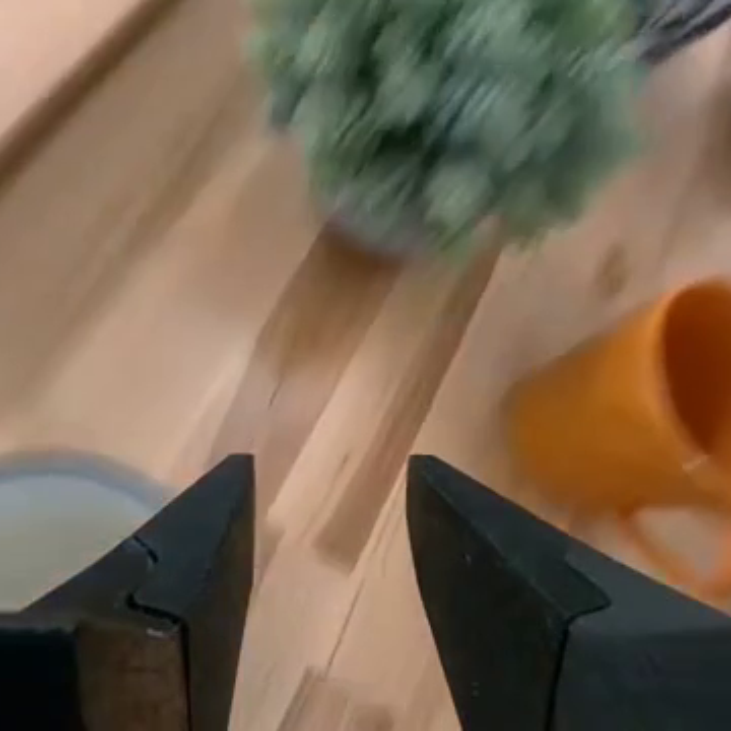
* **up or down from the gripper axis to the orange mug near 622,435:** Down
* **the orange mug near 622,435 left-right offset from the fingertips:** Right by 118 mm
